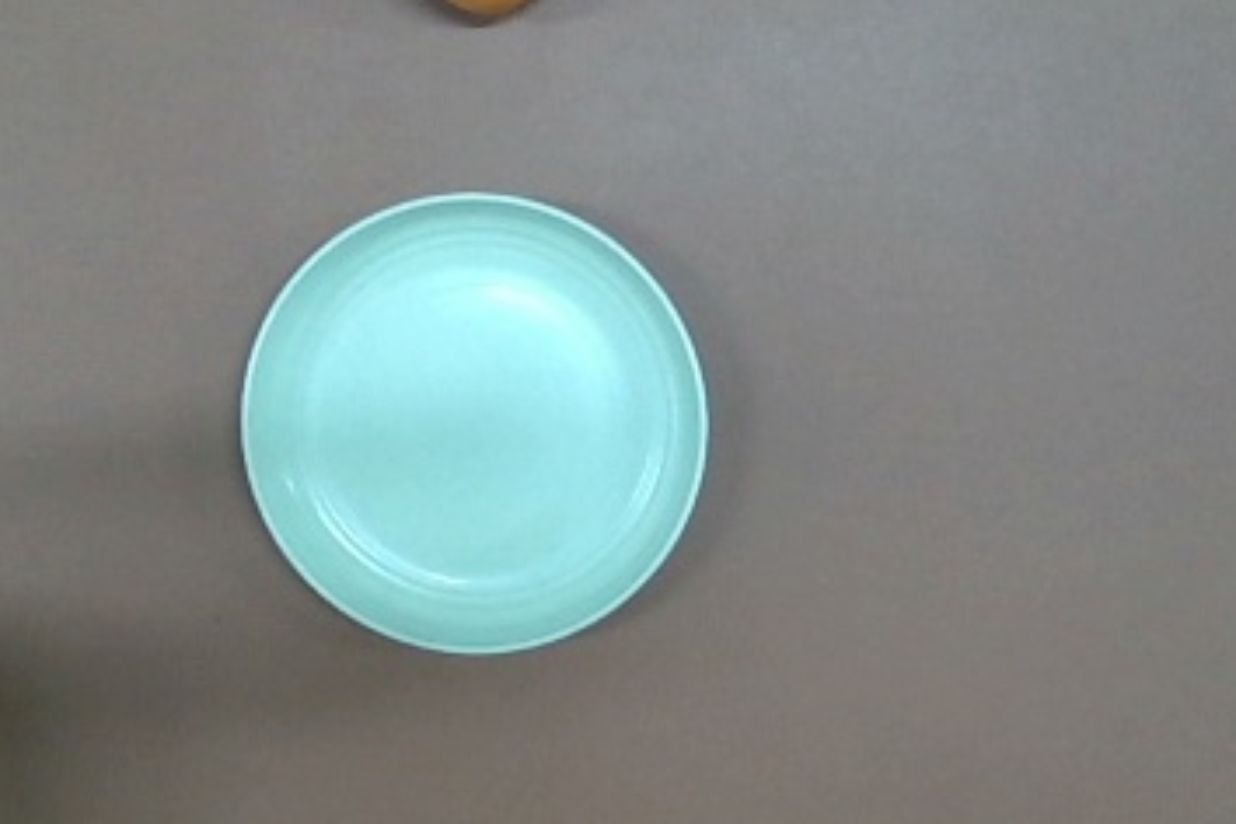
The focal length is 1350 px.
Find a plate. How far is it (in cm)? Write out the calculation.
Position in the image: (473, 424)
Edge pixels: (242, 424), (707, 424)
Span in pixels = 707 - 242 = 465 px
Physical span: about 20.0 cm
Distance from the camera = focal length * physical span / span in pixels = 1350 * 20.0 / 465 = 58.1 cm
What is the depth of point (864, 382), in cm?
60.0
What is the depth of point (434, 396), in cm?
59.0
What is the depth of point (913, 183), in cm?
58.6
